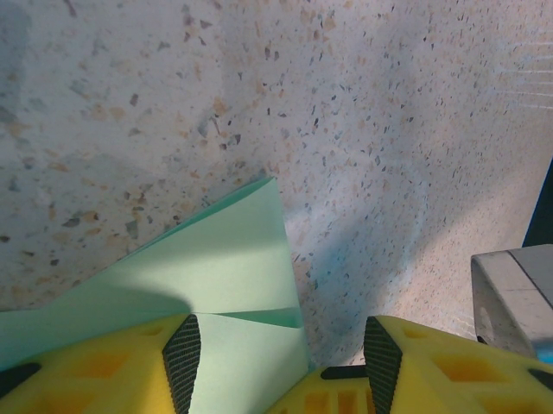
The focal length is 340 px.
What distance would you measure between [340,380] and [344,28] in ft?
0.421

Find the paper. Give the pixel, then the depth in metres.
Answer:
(216, 267), 0.095 metres

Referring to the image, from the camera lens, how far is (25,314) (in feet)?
0.210

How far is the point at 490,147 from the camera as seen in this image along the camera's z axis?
0.812 feet

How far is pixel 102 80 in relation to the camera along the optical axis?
0.202 ft

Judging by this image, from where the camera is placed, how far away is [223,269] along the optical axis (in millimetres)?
97

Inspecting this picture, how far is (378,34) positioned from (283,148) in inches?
2.17

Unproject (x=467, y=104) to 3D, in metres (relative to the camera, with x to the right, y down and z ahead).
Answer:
(0.109, -0.058, 0.190)

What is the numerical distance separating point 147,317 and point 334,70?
8.9 centimetres

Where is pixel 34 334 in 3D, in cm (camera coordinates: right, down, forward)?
(-4.8, 2.5, 6.6)

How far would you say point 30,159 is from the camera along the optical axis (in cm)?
5.7

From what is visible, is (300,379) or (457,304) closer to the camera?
(300,379)

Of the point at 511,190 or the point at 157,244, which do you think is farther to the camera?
the point at 511,190

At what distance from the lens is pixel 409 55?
13.2 cm

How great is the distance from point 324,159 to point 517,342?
0.073m

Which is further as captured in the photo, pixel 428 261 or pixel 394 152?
pixel 428 261

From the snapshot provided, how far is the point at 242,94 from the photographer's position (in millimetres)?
84

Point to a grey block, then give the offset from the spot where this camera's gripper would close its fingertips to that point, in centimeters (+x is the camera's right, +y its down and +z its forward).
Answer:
(515, 294), offset (6.0, -1.2, -0.8)

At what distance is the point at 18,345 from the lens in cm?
6.5
